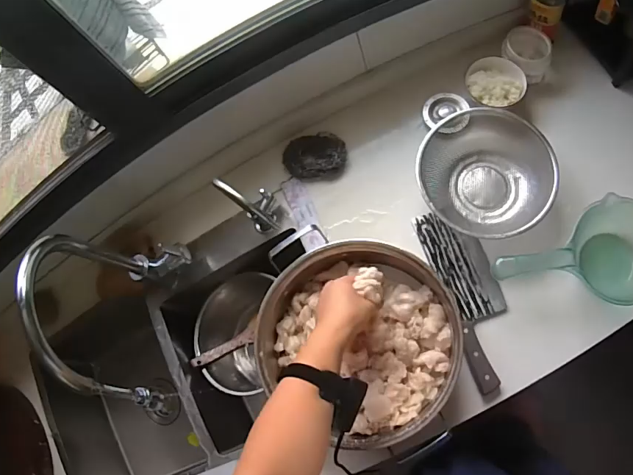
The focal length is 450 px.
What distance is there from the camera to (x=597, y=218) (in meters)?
0.61

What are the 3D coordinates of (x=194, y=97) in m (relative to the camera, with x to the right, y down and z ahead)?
(-0.193, -0.218, 0.665)

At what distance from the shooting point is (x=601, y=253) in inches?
24.96

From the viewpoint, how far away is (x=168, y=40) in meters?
0.76

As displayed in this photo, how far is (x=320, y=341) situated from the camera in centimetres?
53.0

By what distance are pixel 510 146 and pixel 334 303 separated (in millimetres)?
411

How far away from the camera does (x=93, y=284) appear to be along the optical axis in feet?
2.68

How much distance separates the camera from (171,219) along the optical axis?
0.85 meters

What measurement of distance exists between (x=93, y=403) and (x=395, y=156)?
0.91 m

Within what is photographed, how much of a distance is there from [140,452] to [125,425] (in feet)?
0.26

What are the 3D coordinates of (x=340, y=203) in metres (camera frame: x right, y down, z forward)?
(0.042, -0.059, 0.789)

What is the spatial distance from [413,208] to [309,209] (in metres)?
0.18

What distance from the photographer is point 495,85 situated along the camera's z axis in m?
0.71

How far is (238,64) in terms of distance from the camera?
658 millimetres

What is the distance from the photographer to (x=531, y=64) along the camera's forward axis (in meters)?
0.72

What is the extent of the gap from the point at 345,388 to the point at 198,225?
0.46m

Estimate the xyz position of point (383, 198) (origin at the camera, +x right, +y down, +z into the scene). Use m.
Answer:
(0.115, -0.067, 0.772)

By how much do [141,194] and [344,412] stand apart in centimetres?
58.9
